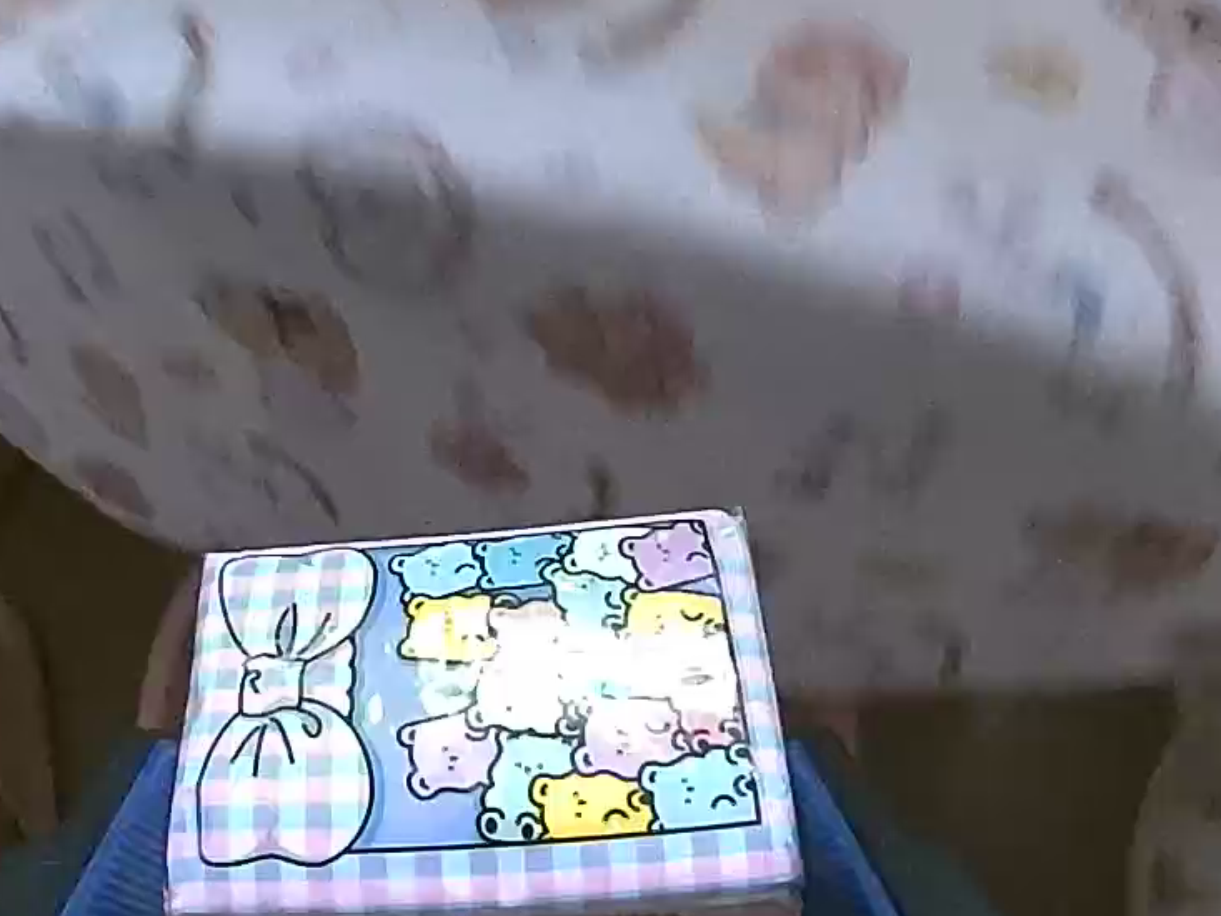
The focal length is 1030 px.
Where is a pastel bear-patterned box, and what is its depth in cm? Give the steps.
Pixel: (477, 740)
Edges: (178, 770), (777, 716)
Apparent span = √((777 - 178)² + (770 - 716)²) = 601 px
Real span ≈ 6.9 cm
Depth = focal length × real span / apparent span = 1030 × 6.9 / 601 = 11.8 cm
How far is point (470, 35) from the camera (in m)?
0.167
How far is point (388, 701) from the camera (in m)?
0.117
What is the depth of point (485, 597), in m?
0.124
